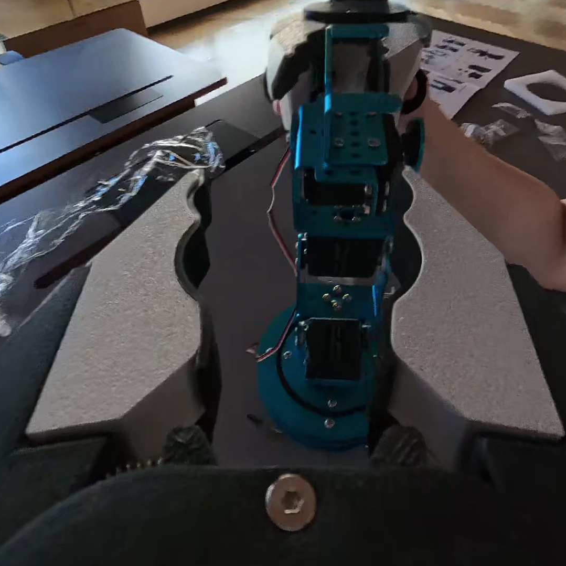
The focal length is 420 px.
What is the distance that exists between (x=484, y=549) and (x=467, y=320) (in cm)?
3.7

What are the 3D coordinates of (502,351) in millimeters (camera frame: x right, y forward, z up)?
(38, 74, -11)

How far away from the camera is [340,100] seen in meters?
0.152

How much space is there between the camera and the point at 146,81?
157.4 cm

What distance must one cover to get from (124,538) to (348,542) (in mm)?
25

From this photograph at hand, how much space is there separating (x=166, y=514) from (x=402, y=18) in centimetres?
28.8

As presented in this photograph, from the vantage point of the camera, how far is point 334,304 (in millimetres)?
299

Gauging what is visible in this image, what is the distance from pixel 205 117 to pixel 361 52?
563mm

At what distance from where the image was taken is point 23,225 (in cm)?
54.2

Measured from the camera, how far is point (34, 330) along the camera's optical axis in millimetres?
82

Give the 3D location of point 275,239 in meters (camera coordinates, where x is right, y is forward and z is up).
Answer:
(-0.006, 0.531, 0.059)

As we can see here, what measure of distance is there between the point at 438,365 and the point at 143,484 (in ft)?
0.152

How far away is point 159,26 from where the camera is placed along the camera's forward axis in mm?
3446

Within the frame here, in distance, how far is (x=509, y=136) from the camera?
644 mm

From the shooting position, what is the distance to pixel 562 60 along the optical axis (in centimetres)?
80.5

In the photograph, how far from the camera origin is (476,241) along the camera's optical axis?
0.096 metres

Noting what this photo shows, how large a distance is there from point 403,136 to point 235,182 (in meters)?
0.433

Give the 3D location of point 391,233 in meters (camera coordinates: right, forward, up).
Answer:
(0.057, 0.216, 0.027)
